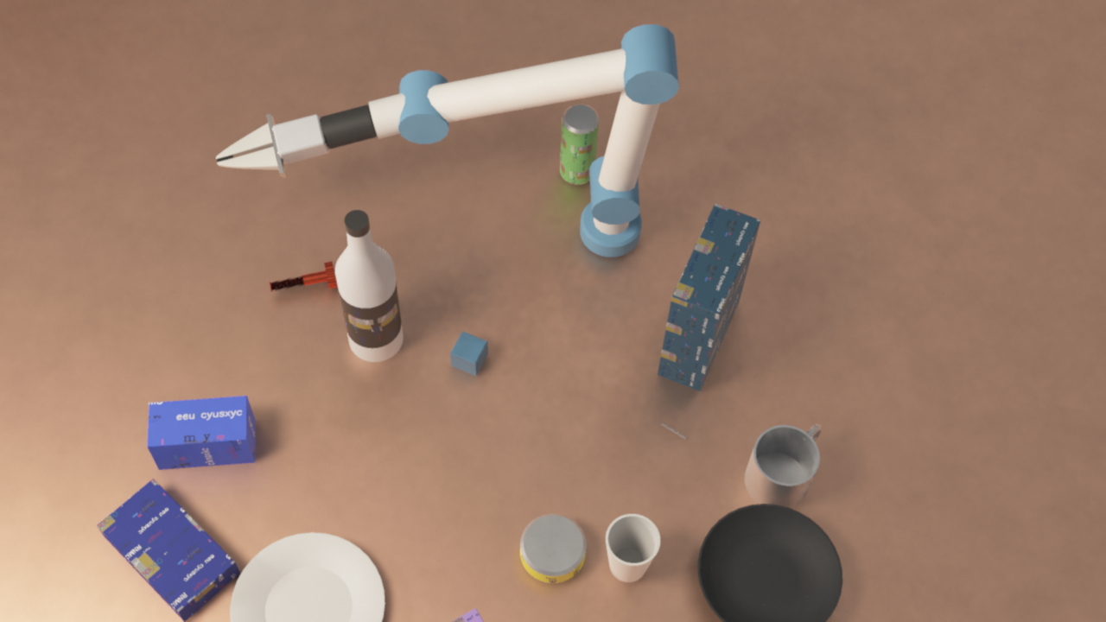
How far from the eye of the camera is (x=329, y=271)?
2.078 metres

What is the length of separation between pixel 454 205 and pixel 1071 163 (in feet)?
3.098

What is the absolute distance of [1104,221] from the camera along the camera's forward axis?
2.198 metres

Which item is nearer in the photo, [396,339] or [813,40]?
[396,339]

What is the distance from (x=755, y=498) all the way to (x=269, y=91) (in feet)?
3.210

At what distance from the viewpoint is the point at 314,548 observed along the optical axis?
6.230ft

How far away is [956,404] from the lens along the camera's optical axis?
6.689 ft

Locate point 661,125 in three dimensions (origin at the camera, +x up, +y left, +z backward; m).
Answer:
(0.285, -0.167, -2.267)

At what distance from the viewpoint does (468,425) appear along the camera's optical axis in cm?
200.5

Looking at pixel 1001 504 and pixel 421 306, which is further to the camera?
pixel 421 306

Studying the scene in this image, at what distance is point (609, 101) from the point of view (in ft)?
7.505

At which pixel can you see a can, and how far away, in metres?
(578,142), 2.113 metres

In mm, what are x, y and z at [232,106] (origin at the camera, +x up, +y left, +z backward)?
(314, 494, -2265)

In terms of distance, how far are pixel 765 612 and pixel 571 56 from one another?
93.9 centimetres

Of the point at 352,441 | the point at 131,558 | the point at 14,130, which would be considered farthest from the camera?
the point at 14,130

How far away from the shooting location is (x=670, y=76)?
1797mm

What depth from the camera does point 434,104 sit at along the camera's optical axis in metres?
1.955

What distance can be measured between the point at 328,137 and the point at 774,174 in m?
0.685
